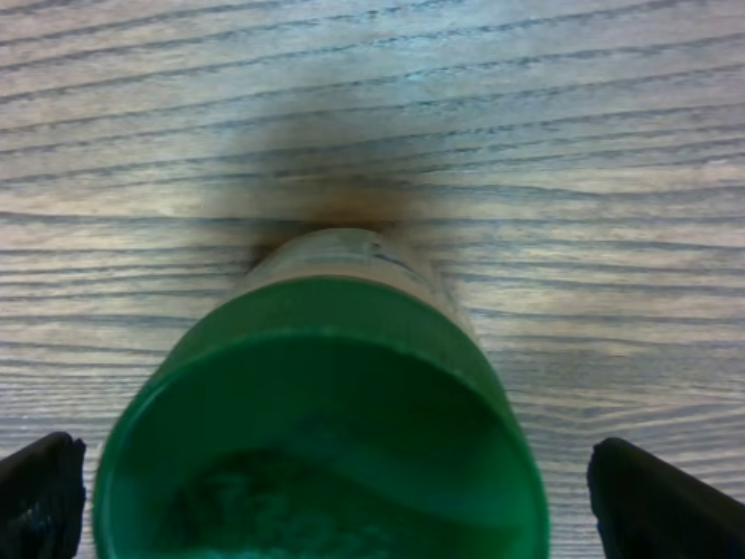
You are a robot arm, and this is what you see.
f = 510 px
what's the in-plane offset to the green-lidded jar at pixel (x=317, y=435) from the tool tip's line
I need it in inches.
0.2 in to the left and 1.0 in up
